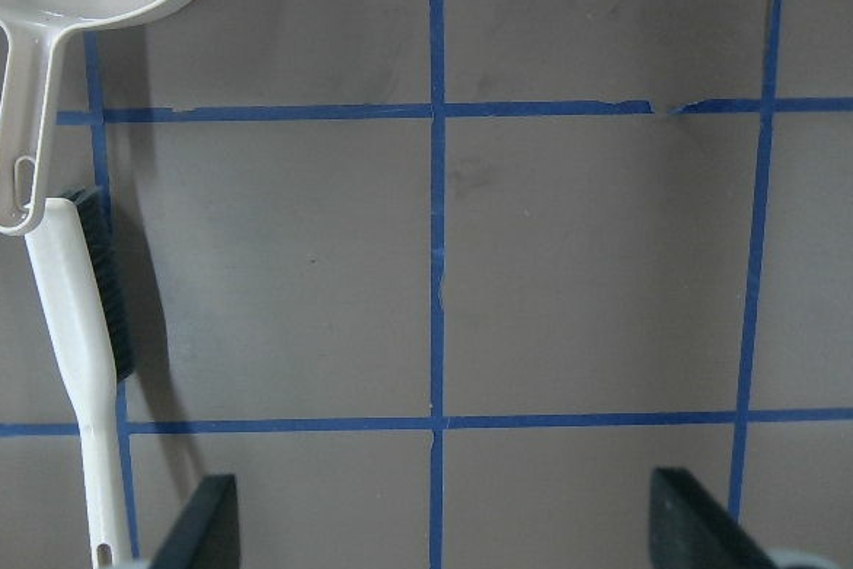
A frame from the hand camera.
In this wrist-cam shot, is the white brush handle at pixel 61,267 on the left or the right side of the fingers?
left
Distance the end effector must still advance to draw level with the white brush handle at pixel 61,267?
0.287 metres
